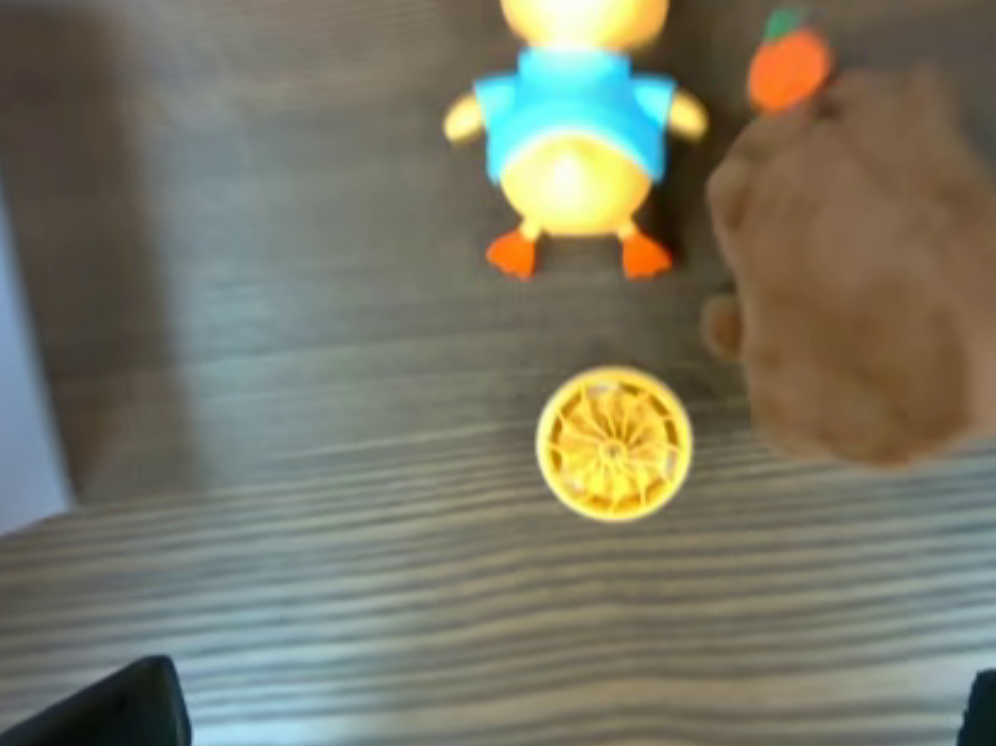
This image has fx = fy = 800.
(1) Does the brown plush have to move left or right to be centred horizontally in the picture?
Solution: left
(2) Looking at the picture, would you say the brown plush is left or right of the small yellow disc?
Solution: right
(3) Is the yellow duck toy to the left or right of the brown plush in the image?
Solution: left
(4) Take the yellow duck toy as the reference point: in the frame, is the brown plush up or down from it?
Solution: down
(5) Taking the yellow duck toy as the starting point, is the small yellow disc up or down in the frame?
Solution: down
